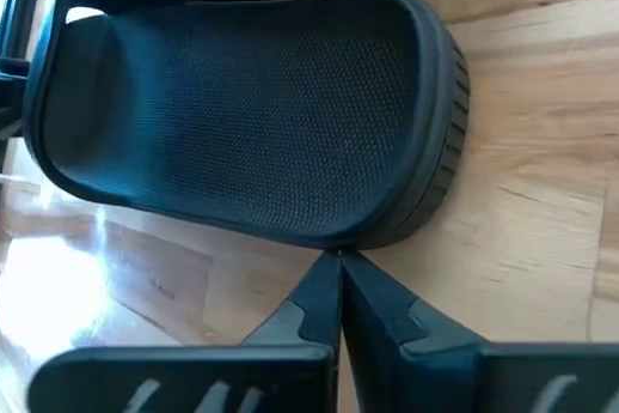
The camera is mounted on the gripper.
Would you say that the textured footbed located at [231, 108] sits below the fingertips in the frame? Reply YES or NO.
NO.

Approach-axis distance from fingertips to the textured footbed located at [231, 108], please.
Around 4.9 centimetres to go.

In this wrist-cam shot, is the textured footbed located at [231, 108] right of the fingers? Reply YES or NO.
NO

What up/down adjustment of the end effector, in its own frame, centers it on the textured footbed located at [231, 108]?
You'd move 3.7 centimetres up.

